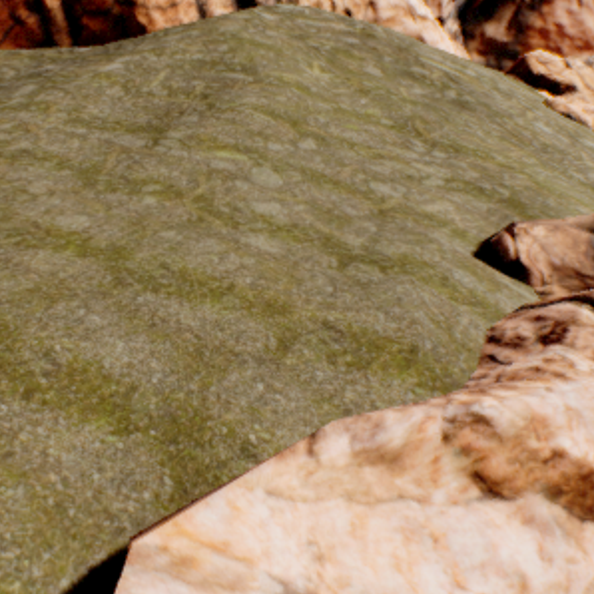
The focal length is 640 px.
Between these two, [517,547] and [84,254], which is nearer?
[517,547]

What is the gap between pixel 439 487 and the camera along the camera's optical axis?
7.34 m

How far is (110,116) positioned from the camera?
17806 mm

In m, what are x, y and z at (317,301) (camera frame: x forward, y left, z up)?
(10.79, -0.27, -0.05)

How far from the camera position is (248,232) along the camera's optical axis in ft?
41.8

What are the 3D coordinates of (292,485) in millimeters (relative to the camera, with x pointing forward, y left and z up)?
(6653, 102, -1880)

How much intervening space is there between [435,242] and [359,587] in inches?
356

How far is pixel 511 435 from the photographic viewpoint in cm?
758

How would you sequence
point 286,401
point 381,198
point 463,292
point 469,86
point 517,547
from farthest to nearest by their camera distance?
point 469,86, point 381,198, point 463,292, point 286,401, point 517,547

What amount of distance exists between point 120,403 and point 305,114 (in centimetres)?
1386

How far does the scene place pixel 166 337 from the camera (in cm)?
921

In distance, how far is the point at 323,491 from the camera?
6.74 meters

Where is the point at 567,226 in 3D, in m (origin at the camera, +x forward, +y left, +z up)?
(14.69, -5.60, 1.57)

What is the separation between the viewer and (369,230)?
13.8 meters

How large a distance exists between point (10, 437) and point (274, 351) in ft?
12.6

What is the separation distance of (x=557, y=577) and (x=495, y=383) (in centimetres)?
290

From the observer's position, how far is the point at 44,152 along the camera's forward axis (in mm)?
15185

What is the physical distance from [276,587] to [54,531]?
2.36 m

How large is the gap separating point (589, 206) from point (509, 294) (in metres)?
8.05

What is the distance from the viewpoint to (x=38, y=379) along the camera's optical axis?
313 inches

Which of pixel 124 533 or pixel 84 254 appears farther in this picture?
pixel 84 254

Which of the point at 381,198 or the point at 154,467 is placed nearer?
the point at 154,467

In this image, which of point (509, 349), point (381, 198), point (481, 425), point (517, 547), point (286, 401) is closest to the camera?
point (517, 547)
